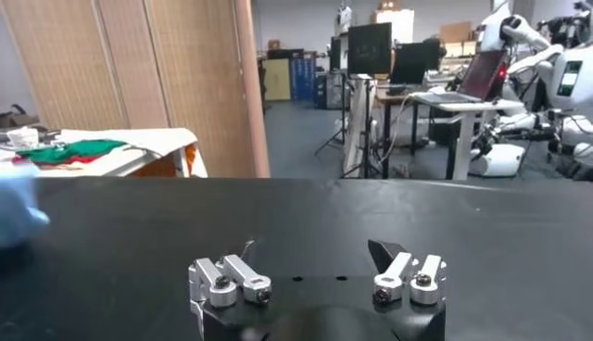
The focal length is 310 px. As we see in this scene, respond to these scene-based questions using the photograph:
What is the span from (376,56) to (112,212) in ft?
6.25

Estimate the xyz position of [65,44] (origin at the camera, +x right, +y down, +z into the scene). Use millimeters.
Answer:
(-1527, -861, 1980)

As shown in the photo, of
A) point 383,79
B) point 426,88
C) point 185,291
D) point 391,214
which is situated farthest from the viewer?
point 383,79

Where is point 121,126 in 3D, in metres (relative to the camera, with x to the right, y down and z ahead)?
(-1.278, -0.355, 2.196)

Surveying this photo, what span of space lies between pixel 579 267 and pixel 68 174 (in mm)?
1074

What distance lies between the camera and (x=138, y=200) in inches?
24.89

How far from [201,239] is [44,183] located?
1.871ft

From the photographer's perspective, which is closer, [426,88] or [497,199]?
[497,199]

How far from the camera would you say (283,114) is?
5.88m

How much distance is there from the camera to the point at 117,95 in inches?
82.98

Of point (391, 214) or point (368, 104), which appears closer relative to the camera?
point (391, 214)

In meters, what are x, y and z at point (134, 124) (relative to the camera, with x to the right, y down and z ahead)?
(-1.152, -0.358, 2.139)

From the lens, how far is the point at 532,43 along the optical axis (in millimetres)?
2169

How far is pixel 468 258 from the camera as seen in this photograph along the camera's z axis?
0.40 meters

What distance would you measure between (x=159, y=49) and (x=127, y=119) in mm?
702

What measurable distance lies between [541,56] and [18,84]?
4.58 metres

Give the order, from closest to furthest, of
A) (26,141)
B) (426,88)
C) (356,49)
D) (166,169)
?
(26,141) → (166,169) → (356,49) → (426,88)

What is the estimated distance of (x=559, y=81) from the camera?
1.48 meters

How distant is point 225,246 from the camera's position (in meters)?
0.46

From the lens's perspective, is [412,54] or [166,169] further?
[412,54]

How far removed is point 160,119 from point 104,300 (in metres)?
1.76

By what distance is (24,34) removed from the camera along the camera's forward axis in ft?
6.49

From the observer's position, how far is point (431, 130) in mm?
3712
